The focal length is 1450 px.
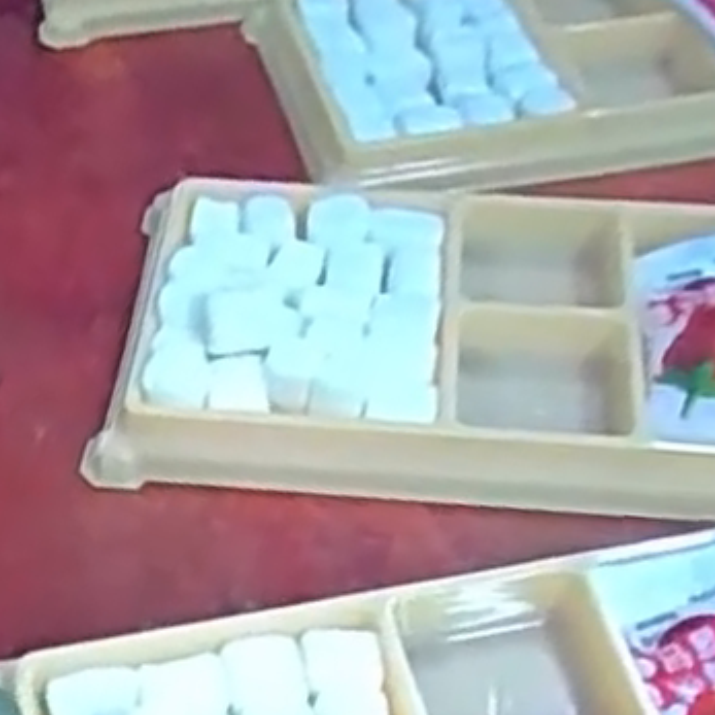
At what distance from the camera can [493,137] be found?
0.32m

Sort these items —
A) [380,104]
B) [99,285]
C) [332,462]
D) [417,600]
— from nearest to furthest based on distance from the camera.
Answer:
[417,600] < [332,462] < [99,285] < [380,104]

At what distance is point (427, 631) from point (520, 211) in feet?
0.34

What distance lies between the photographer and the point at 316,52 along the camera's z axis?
34.6 centimetres

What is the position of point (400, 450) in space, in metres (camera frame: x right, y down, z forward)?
(0.008, 0.016, 0.255)

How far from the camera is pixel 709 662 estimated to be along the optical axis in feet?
0.72

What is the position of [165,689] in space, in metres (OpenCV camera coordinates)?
(-0.029, 0.050, 0.216)

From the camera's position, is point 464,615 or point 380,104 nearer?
point 464,615

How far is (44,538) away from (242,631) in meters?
0.06

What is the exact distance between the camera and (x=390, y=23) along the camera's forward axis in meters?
0.34

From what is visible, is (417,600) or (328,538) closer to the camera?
(417,600)

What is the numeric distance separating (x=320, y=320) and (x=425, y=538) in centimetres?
4.8

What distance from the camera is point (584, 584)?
0.23 m

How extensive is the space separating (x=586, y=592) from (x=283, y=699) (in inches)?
2.05

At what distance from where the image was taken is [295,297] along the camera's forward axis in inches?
11.02

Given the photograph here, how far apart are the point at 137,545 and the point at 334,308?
5.9 cm

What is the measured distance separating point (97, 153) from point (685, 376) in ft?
0.47

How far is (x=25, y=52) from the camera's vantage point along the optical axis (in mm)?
366

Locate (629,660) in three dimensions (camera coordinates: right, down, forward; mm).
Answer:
(42, 47, 224)

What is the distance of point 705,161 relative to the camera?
1.096 ft

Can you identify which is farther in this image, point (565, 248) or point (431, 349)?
point (565, 248)

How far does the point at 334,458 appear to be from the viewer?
0.840ft

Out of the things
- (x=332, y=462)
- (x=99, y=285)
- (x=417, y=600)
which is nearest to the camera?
(x=417, y=600)
